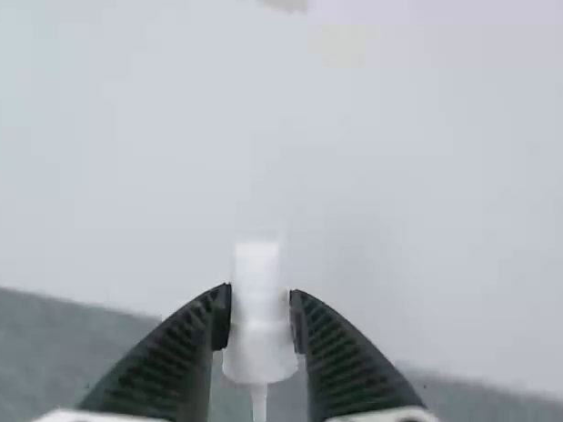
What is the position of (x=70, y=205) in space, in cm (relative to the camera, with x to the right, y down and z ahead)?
(-20.5, -0.5, 40.4)

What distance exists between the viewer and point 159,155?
1.198 feet

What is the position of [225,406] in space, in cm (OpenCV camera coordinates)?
(-5.5, 19.1, 40.2)

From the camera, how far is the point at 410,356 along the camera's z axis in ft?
1.57

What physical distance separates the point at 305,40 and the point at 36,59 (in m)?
0.21

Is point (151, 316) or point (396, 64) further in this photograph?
point (151, 316)

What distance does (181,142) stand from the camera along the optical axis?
1.170ft

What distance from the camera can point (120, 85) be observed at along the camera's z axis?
0.33 meters

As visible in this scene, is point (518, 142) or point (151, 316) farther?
point (151, 316)

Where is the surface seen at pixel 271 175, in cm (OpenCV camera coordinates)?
(-0.9, -3.1, 36.7)

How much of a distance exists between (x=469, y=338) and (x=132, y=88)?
17.09 inches

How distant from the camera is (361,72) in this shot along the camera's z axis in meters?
0.32

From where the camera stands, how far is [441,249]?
0.40m

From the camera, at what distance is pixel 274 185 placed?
14.69 inches

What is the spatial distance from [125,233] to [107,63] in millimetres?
167

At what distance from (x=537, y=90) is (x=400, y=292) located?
22.4cm

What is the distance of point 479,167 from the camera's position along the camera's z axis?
35.3 centimetres

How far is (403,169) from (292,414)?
0.855 feet

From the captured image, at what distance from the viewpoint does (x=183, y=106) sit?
340mm

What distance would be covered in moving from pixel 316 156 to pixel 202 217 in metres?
0.13
